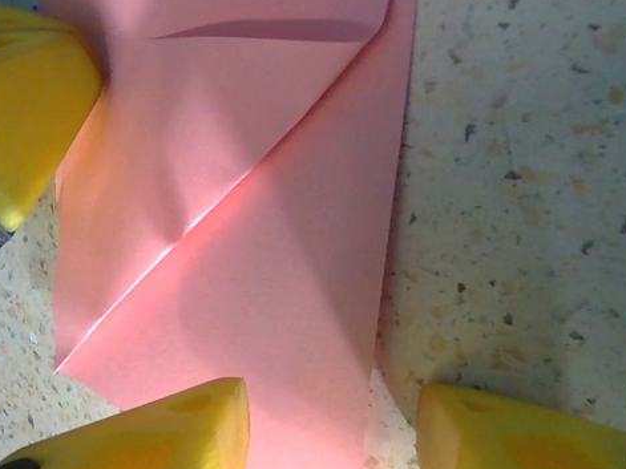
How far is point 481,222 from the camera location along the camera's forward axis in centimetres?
7.9

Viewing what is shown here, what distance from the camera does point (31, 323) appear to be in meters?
0.171

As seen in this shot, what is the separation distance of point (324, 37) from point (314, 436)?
0.259 ft

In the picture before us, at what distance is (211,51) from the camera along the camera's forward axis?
0.101 m

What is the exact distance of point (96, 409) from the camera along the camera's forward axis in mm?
160

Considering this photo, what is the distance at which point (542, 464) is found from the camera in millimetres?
69

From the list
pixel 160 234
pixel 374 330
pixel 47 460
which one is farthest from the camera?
pixel 160 234

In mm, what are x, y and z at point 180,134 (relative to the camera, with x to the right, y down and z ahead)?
(-28, -21, 111)

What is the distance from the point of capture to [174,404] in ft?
0.268

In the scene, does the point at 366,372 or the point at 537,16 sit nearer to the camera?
the point at 537,16

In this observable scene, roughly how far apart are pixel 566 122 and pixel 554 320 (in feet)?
0.095

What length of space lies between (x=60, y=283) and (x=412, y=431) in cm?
11.0

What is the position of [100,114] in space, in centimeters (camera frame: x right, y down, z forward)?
(-5.1, -2.9, 12.5)

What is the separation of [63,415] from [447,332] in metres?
0.141

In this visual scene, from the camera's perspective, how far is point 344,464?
10.7cm

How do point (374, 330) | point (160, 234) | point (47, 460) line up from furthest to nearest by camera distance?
1. point (160, 234)
2. point (374, 330)
3. point (47, 460)

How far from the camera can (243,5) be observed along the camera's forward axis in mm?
94

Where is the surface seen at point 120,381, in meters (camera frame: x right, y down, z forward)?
(-0.054, 0.041, 0.148)

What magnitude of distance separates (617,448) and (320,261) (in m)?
0.054

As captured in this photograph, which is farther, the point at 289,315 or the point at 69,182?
the point at 69,182

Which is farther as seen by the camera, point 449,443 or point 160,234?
point 160,234

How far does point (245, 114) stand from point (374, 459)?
2.81 inches

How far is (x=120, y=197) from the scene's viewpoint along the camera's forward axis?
0.415 ft
